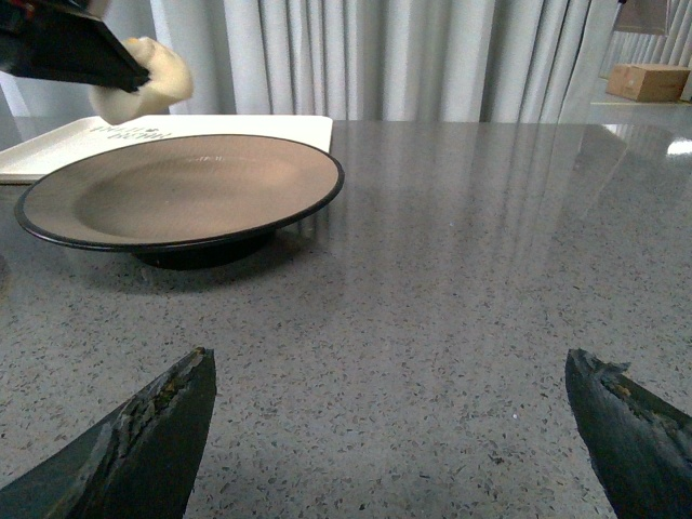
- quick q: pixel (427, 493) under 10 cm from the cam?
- no
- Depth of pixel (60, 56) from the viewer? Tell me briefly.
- I'd estimate 24 cm.
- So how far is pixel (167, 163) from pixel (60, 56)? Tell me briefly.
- 14 cm or so.
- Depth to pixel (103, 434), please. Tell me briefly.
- 7 cm.
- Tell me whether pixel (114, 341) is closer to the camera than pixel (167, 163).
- yes
